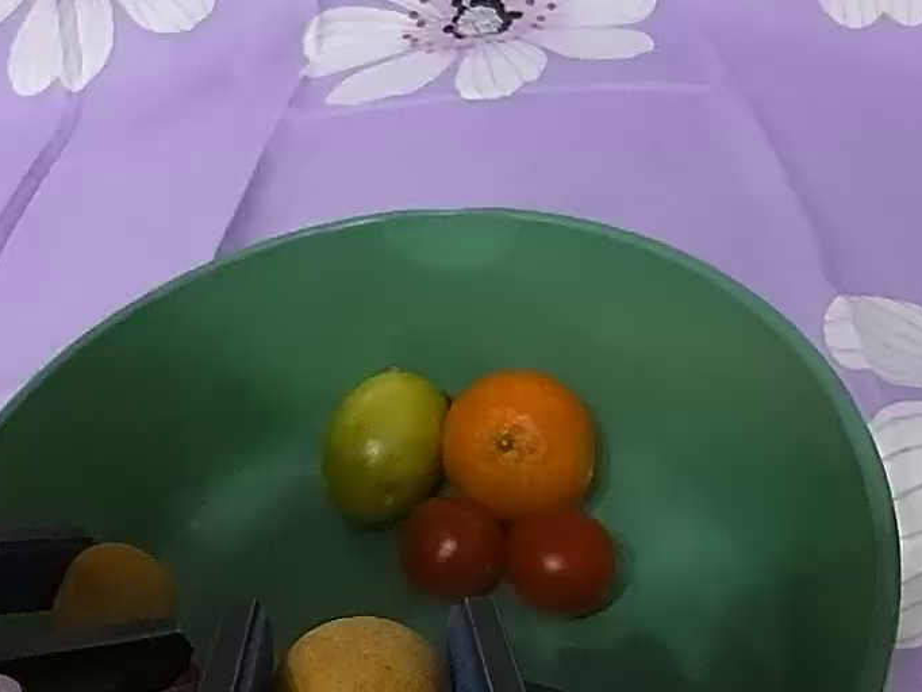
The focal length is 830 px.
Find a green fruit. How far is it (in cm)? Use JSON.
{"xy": [375, 460], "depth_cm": 23.5}
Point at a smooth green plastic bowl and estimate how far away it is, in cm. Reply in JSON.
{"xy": [736, 661], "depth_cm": 17.8}
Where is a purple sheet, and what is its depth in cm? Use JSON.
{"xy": [848, 2], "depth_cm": 44.8}
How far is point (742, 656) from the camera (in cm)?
17.7
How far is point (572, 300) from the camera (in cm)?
21.6
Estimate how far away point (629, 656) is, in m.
0.20
